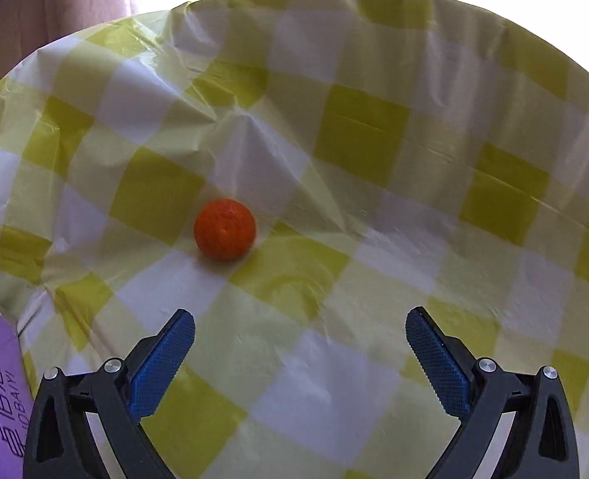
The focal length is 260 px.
How far does pixel (x=140, y=369) lie from the point of view of this shot, in cm? Reply in plain English. The depth at pixel (x=140, y=369) is 6.6cm.
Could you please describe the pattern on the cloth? The cloth has a checked pattern of yellow-green and whitish squares.
Camera-to-tablecloth at (x=382, y=138) range, in cm? Reply in plain English. The tablecloth at (x=382, y=138) sits 15.2cm from the camera.
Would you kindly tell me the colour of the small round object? The small round object is reddish-orange.
I need to know: is the small orange fruit at (x=224, y=229) over 30cm from the camera? No
Need depth of pixel (x=147, y=125) from the camera. Give it in cm. Reply in plain English. In camera coordinates, pixel (x=147, y=125) has a depth of 14.6cm.
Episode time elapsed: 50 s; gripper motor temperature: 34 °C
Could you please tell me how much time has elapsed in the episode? 50 seconds
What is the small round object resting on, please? A wrinkled, checked tablecloth
